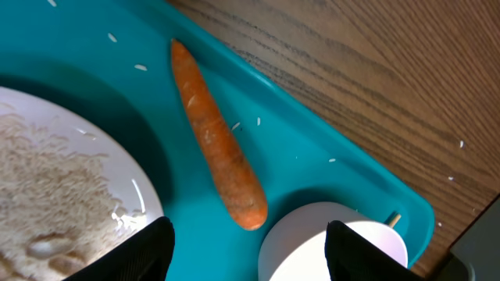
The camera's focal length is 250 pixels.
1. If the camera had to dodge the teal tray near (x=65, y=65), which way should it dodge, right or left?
right
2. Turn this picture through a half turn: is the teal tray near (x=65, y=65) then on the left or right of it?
right
